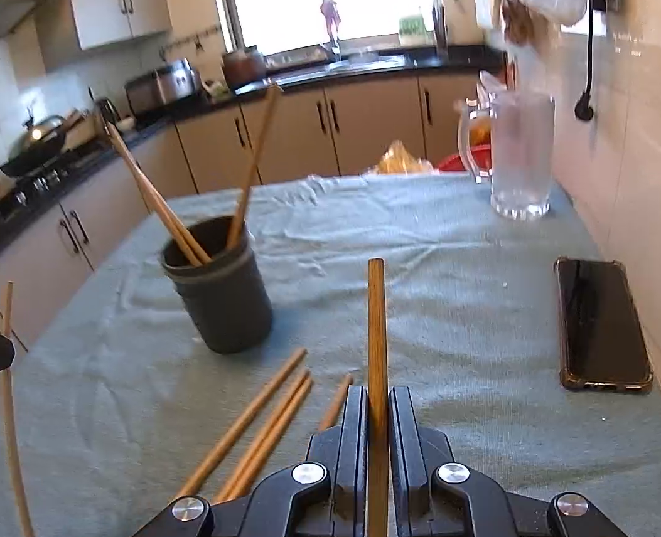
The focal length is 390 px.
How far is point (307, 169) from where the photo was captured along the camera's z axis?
5.364 ft

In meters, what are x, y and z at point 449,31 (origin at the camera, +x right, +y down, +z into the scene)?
(0.536, -1.168, 1.551)

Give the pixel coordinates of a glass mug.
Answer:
[523,156]

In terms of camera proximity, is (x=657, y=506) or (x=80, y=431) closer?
(x=657, y=506)

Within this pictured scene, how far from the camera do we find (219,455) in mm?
252

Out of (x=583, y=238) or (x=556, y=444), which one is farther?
(x=583, y=238)

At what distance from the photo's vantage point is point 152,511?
0.718ft

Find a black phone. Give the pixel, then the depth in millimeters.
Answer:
(601, 325), 264 millimeters

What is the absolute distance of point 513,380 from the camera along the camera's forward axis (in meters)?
0.257

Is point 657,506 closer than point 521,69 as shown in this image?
Yes

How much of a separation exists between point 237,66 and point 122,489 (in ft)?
6.336

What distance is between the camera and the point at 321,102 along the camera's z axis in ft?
4.728

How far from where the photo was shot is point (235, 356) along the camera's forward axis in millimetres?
339

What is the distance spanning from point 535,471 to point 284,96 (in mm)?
1542

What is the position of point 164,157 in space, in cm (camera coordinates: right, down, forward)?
(-74.5, -49.9, 156.4)

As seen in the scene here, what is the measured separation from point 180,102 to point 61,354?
1.578 meters

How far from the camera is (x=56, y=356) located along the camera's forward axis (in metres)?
0.388

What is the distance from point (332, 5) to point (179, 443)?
5.894ft

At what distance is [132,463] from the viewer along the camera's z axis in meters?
0.256

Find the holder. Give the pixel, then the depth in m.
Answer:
(221, 297), 0.307 m
